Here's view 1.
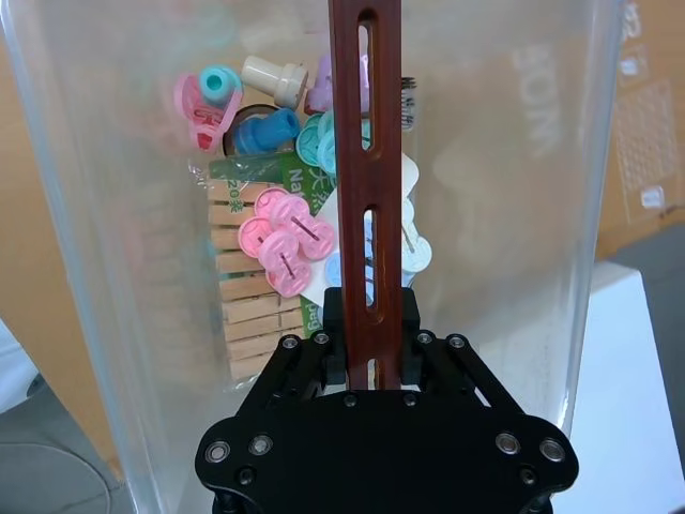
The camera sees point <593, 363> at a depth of 41.5 cm.
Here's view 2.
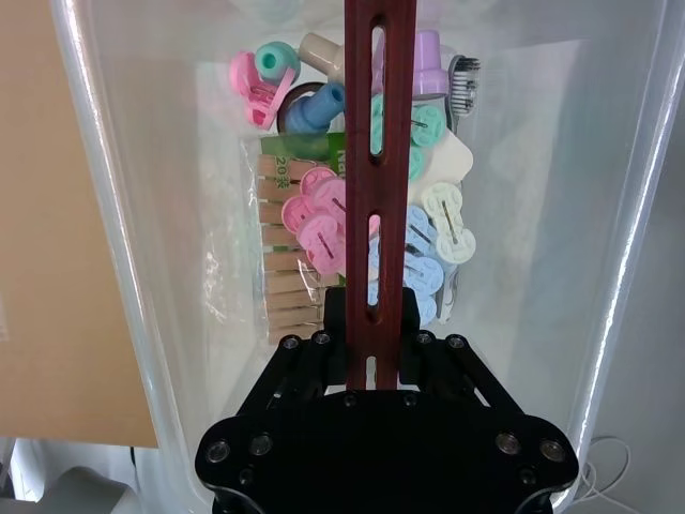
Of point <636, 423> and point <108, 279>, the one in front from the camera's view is point <108, 279>.
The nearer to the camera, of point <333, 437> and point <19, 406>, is point <333, 437>.
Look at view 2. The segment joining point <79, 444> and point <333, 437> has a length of 72.4 cm.
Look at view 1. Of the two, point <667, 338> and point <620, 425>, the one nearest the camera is point <620, 425>.
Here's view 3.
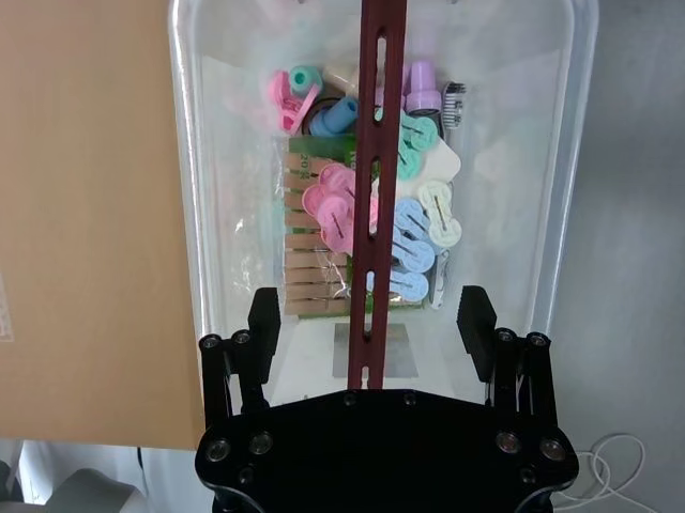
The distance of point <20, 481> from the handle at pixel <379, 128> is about 78.4 cm.
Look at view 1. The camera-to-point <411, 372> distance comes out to 15.3 cm.
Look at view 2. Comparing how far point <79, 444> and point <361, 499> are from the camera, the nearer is point <361, 499>.
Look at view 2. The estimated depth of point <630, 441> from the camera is 110.4 cm.
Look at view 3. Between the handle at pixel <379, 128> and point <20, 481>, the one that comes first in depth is the handle at pixel <379, 128>.
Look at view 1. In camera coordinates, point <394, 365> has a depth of 15.6 cm.
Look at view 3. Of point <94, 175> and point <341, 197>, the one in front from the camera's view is point <341, 197>.
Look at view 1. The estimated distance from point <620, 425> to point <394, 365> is 42.0 cm.
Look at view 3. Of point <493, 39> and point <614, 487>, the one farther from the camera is point <614, 487>.
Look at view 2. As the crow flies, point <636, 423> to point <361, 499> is 131.4 cm.
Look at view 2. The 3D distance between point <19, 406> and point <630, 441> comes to 134.0 cm.
